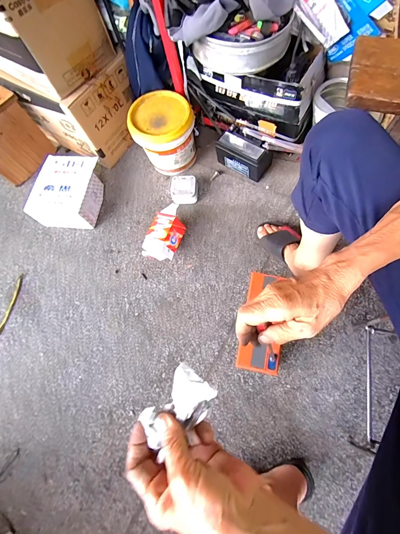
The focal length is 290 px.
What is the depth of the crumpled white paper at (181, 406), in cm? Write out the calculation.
Edges: (203, 379), (148, 448)
Physical size ≈ 8.2 cm
Size in the image = sqrt((203 - 148)^2 + (448 - 379)^2) = 88 px
Distance = focal length * physical size / size in the image = 290 * 8.2 / 88 = 27.0 cm
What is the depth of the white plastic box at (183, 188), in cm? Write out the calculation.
Edges: (183, 175), (183, 204)
Physical size ≈ 8.7 cm
Size in the image = 204 - 175 = 29 px
Distance = focal length * physical size / size in the image = 290 * 8.7 / 29 = 87.0 cm
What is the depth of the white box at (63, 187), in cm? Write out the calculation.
Edges: (26, 199), (103, 199)
Physical size ≈ 22.4 cm
Size in the image = 103 - 26 = 77 px
Distance = focal length * physical size / size in the image = 290 * 22.4 / 77 = 84.4 cm
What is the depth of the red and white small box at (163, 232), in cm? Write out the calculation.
Edges: (178, 204), (153, 258)
Physical size ≈ 16.0 cm
Size in the image = sqrt((178 - 153)^2 + (258 - 204)^2) = 60 px
Distance = focal length * physical size / size in the image = 290 * 16.0 / 60 = 77.3 cm
